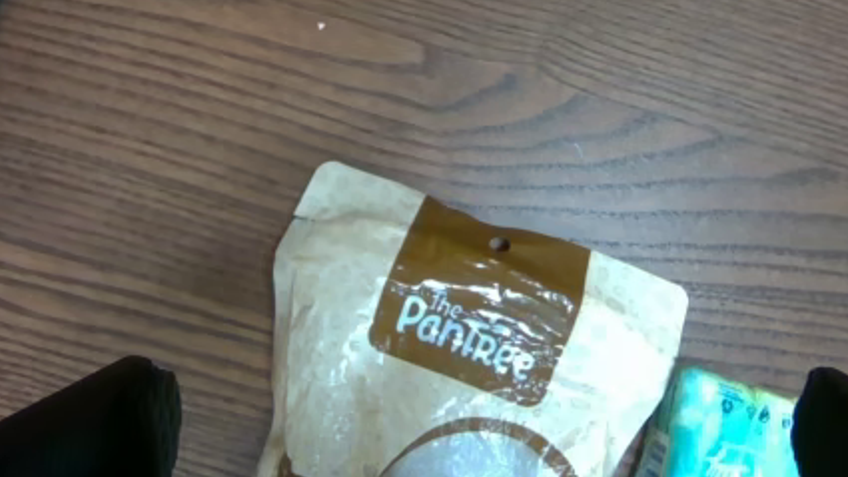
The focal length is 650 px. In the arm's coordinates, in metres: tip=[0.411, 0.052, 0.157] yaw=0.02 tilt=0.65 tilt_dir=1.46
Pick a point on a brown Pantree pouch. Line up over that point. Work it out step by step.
Brown Pantree pouch: pixel (475, 342)
Going straight down, the gripper lands at: (438, 333)
Offset right in the picture ≈ 0.013 m
Offset up in the picture ≈ -0.003 m
Picture right, in the arm's axes = (cos(yaw), sin(yaw)) = (cos(0.02), sin(0.02)) = (1.000, 0.020)
Picture up, in the arm's axes = (-sin(yaw), cos(yaw)) = (-0.020, 1.000)
Move = offset right × picture right + offset up × picture up = 0.013 × (1.000, 0.020) + (-0.003) × (-0.020, 1.000) = (0.013, -0.003) m
Target = tip + move = (0.411, 0.052) + (0.013, -0.003) = (0.424, 0.049) m
Distance to move = √(0.013² + (-0.003)²) = 0.013 m
Lined up before moving (within 0.02 m)? 0.013 < 0.02, so yes
